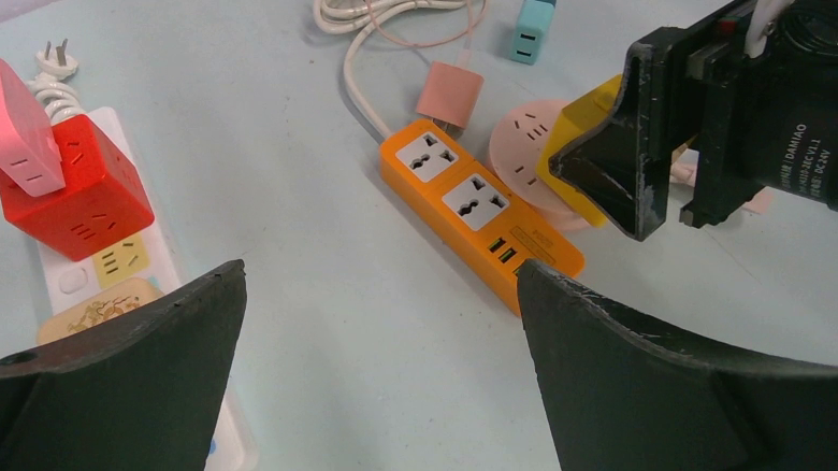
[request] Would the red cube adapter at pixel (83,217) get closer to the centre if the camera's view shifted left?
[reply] yes
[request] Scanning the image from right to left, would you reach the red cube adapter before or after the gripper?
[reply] after
